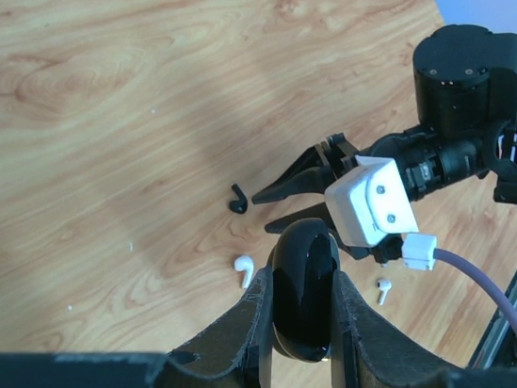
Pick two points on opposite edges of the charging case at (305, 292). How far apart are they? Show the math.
True size ≈ 5.0 cm
Edge pixels: (305, 218), (305, 361)
Size in the image = 361 - 218 = 143 px
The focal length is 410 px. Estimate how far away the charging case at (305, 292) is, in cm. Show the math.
Distance from the camera = focal length × true size / size in the image = 410 × 5.0 / 143 = 14.3 cm
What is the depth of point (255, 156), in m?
0.430
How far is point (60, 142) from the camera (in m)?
0.318
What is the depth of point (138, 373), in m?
0.034
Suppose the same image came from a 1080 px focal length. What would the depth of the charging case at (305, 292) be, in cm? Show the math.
Distance from the camera = focal length × true size / size in the image = 1080 × 5.0 / 143 = 37.8 cm
